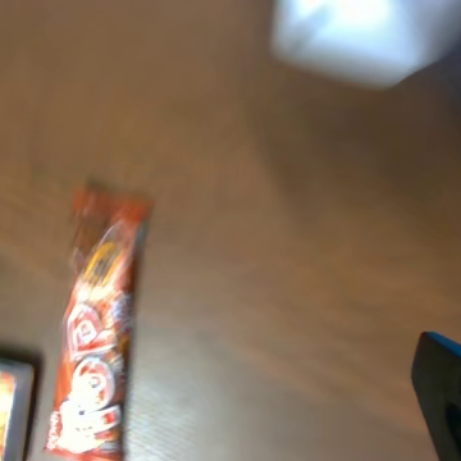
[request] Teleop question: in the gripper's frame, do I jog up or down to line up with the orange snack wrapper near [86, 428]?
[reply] down
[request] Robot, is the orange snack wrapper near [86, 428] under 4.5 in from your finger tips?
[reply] no
